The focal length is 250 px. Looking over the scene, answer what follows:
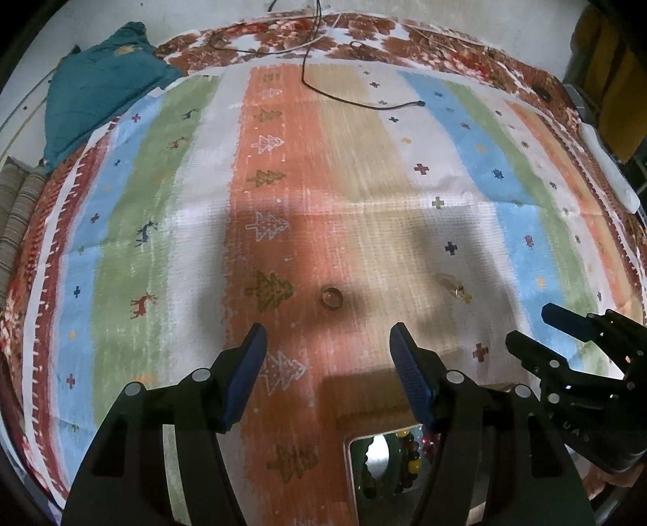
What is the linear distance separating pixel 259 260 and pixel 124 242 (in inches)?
6.98

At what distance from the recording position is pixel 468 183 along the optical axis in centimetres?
28.0

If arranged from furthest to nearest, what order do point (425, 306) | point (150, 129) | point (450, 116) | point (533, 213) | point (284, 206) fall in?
1. point (450, 116)
2. point (150, 129)
3. point (533, 213)
4. point (284, 206)
5. point (425, 306)

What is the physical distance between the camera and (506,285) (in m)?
0.228

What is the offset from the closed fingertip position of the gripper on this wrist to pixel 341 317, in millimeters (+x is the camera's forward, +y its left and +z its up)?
(77, -12, -8)

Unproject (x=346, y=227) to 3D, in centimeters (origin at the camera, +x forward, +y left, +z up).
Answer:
(24.4, -1.8, 3.9)

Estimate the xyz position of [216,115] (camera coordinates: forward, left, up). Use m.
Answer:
(0.308, 0.175, 0.238)

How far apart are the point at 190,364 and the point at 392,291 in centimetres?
19.2

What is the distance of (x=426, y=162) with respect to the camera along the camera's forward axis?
289mm

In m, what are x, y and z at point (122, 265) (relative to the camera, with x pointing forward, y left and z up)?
(0.209, 0.230, 0.002)

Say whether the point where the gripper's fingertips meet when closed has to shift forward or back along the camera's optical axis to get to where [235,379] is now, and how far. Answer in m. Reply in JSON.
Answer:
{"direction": "back", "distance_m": 0.051}

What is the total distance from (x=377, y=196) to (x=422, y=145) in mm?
129

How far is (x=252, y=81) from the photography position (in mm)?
352

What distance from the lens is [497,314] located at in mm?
215

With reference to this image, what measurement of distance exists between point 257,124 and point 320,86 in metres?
0.149

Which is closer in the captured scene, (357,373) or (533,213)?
(357,373)

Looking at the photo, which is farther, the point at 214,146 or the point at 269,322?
the point at 214,146

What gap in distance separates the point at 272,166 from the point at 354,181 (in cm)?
9.7

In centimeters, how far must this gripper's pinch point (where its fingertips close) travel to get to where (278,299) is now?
8.9

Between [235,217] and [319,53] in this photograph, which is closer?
[235,217]

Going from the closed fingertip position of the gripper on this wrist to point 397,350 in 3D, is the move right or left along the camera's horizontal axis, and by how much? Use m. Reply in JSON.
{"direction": "right", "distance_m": 0.032}

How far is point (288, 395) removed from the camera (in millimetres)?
176

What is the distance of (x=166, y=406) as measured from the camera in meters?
0.061

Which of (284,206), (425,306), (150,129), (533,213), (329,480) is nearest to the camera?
(329,480)

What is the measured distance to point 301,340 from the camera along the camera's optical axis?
0.643 feet

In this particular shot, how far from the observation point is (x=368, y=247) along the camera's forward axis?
237 millimetres

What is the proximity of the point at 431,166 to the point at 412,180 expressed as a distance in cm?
4.5
